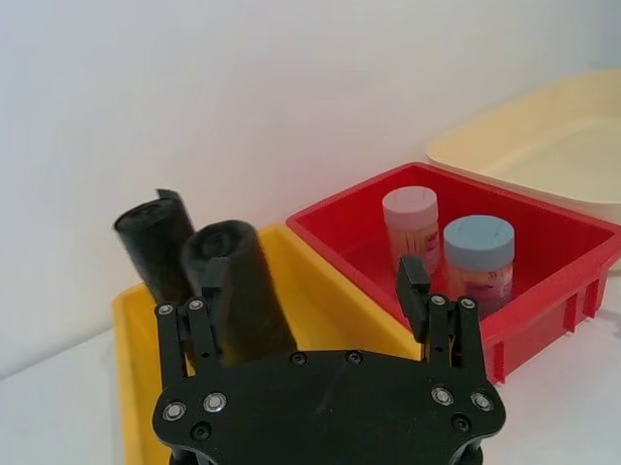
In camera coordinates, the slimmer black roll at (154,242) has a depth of 24 centimetres.
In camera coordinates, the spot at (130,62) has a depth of 35 centimetres.
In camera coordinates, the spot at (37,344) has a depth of 38 centimetres.
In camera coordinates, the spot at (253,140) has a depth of 43 centimetres.
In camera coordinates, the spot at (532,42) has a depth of 59 centimetres.
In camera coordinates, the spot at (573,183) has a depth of 50 centimetres.
